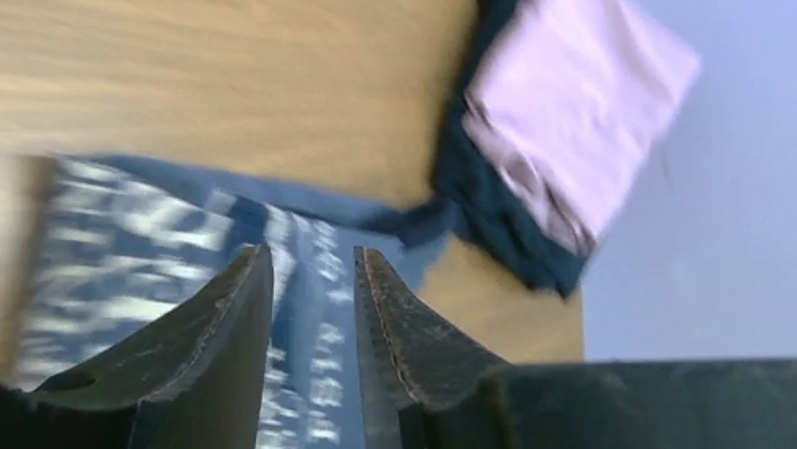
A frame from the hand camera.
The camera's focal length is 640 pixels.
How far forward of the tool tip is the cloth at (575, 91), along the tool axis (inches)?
11.1 inches forward.
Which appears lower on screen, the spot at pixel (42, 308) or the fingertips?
The spot at pixel (42, 308) is lower in the image.
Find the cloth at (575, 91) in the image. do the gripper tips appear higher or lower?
In the image, the gripper tips appear lower than the cloth at (575, 91).
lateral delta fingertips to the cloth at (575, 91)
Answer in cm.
My estimate is 19.1 centimetres right.
